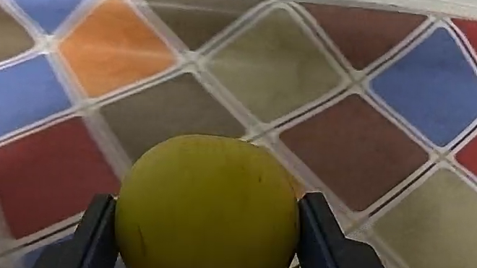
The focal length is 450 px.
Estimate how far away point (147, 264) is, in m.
0.098
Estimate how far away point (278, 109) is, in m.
0.269
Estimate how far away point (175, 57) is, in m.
0.298
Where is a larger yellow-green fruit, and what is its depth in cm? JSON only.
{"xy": [207, 210], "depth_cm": 9.8}
